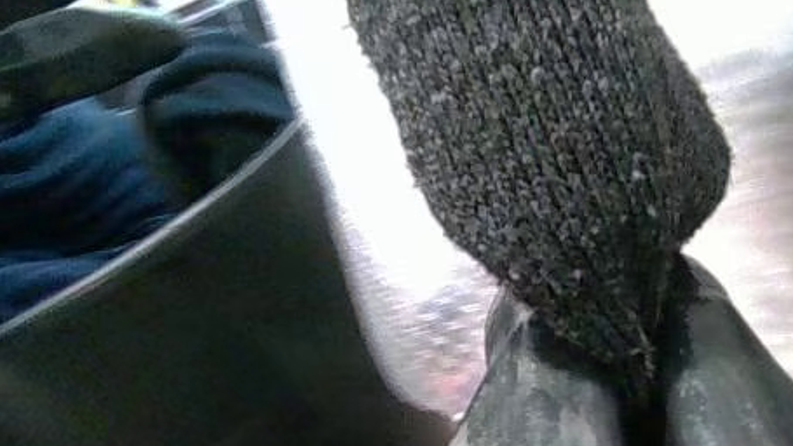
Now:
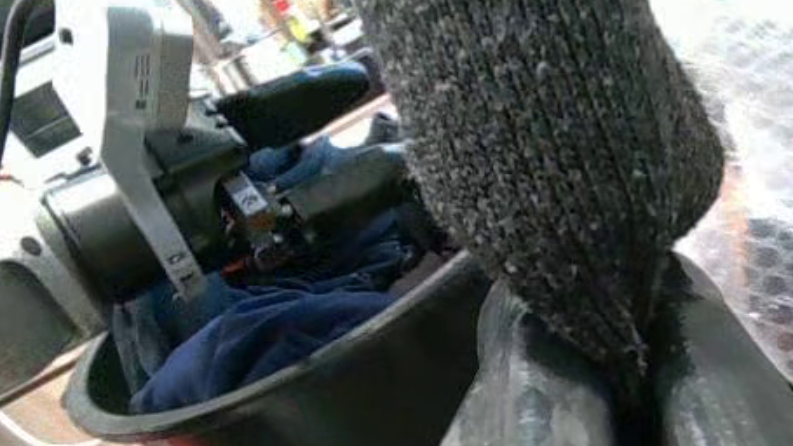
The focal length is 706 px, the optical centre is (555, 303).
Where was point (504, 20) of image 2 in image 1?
moved
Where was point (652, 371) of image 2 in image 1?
on the gripper
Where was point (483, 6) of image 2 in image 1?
moved
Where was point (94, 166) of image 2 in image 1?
out of view
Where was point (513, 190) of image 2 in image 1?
moved
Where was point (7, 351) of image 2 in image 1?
out of view
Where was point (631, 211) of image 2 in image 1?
on the gripper
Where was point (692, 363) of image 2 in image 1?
on the gripper
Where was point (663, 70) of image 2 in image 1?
on the gripper
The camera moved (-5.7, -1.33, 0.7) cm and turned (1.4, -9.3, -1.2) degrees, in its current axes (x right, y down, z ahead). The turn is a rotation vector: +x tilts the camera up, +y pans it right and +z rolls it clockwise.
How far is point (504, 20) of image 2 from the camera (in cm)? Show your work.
Match in image 1: it moved, so can't triangulate
Depth ≈ 5.8 cm
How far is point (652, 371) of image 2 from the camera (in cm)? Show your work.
Match in image 1: it moves with the camera, so can't triangulate
Depth ≈ 6.5 cm
